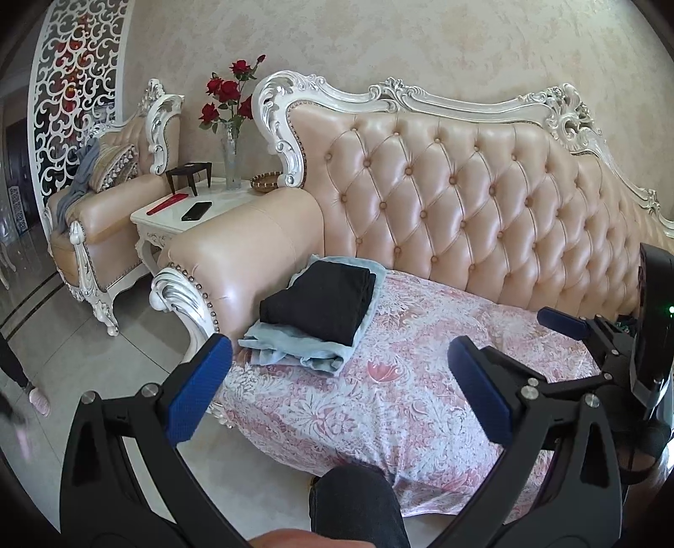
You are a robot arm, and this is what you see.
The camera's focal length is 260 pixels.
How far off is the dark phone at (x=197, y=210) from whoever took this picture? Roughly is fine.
95 cm

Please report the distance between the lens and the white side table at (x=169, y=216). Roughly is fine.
89 cm

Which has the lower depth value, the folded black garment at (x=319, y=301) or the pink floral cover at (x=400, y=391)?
The pink floral cover

